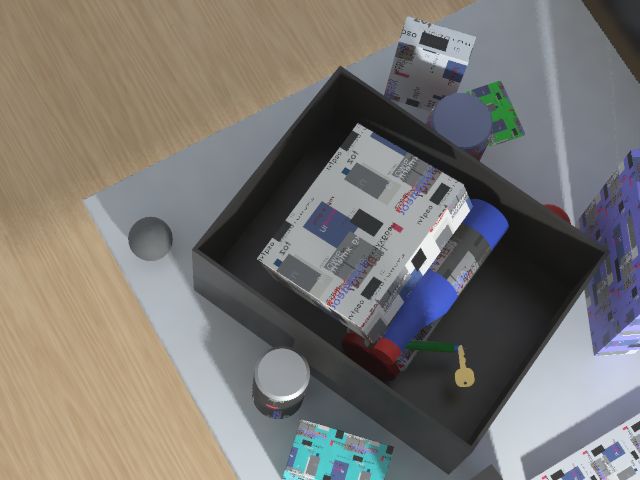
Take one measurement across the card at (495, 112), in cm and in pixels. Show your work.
Physical size ≈ 8.4 cm
Edge pixels: (484, 86), (507, 140)
Apparent size = √((507 − 484)² + (140 − 86)²) = 59 px
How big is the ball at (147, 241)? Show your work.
Physical size ≈ 5.4 cm
Edge pixels: (135, 254), (165, 223)
Apparent size = √((165 − 135)² + (254 − 223)²) = 43 px
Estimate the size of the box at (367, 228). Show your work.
Physical size ≈ 21.3 cm
Edge pixels: (313, 304), (418, 158)
Apparent size = √((418 − 313)² + (304 − 158)²) = 180 px
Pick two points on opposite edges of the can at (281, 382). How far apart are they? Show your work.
Physical size ≈ 6.4 cm
Edge pixels: (253, 377), (306, 387)
Apparent size = √((306 − 253)² + (387 − 377)²) = 54 px
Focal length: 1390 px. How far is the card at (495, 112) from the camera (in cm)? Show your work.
Depth = focal length × physical size / apparent size = 1390 × 8.4 / 59 = 197.9 cm
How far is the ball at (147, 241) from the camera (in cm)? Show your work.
Depth = focal length × physical size / apparent size = 1390 × 5.4 / 43 = 174.6 cm
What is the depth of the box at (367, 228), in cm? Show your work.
Depth = focal length × physical size / apparent size = 1390 × 21.3 / 180 = 164.5 cm
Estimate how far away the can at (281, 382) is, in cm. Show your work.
Depth = focal length × physical size / apparent size = 1390 × 6.4 / 54 = 164.7 cm
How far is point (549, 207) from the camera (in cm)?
181.2
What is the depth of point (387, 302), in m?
1.62
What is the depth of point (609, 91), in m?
1.93
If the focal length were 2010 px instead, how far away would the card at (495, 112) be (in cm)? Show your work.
Depth = focal length × physical size / apparent size = 2010 × 8.4 / 59 = 286.2 cm
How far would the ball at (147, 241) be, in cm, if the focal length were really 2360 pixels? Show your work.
Depth = focal length × physical size / apparent size = 2360 × 5.4 / 43 = 296.4 cm
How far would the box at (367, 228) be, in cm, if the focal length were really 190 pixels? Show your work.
Depth = focal length × physical size / apparent size = 190 × 21.3 / 180 = 22.5 cm
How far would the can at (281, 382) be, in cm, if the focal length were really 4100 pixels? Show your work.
Depth = focal length × physical size / apparent size = 4100 × 6.4 / 54 = 485.9 cm
